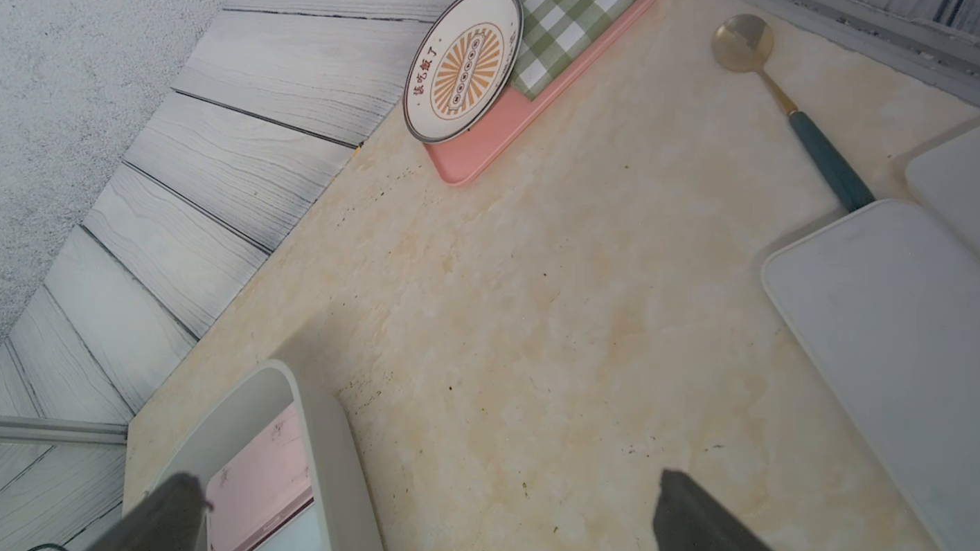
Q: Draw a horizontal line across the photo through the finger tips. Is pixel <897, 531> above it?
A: no
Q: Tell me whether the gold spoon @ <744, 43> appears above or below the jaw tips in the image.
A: above
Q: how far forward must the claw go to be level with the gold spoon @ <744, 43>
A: 13.1 in
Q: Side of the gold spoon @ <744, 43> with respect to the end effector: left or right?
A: right
